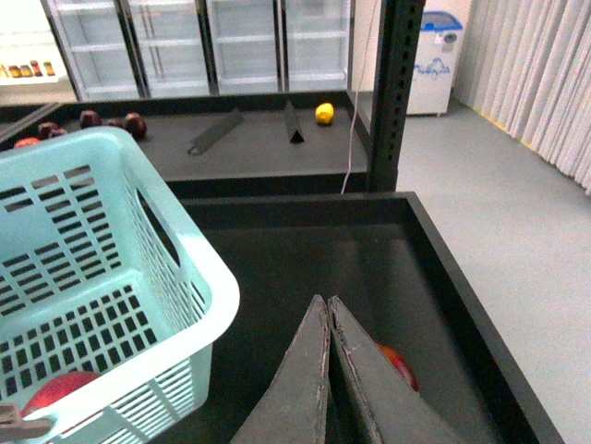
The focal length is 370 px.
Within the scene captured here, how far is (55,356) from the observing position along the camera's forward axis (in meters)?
0.41

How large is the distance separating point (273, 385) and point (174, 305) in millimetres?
315

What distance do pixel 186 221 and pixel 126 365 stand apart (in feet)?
0.40

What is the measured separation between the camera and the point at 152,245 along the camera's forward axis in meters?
0.36

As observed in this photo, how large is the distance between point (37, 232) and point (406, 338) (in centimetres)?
51.6

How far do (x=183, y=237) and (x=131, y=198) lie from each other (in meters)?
0.14

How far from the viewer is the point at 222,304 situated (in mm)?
233

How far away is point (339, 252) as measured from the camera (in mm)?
763

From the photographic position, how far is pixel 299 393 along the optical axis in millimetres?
65

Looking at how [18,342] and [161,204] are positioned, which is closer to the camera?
[161,204]

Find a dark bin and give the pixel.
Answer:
(278,212)

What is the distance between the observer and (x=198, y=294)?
0.921 feet

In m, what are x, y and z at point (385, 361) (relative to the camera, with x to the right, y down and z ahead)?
(0.018, 0.027, 0.074)

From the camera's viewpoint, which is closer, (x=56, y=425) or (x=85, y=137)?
(x=56, y=425)

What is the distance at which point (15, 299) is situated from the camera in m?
0.42

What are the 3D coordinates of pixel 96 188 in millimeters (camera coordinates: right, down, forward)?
(-216, -41, 397)

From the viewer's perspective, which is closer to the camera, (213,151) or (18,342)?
(18,342)

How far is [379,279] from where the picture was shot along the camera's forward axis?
0.69 m
